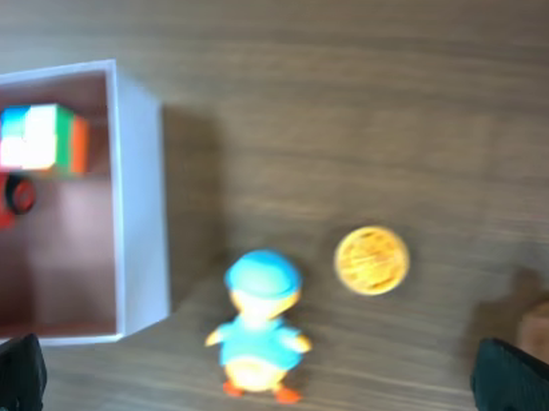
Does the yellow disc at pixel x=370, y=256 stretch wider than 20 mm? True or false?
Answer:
True.
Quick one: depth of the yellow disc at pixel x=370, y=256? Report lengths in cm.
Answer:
The yellow disc at pixel x=370, y=256 appears at a camera distance of 32.9 cm.
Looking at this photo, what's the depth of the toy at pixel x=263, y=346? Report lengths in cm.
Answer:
The z-distance from the camera to the toy at pixel x=263, y=346 is 31.8 cm.
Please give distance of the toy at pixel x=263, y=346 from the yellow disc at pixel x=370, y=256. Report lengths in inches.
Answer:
The 3D distance between the toy at pixel x=263, y=346 and the yellow disc at pixel x=370, y=256 comes to 4.1 in.
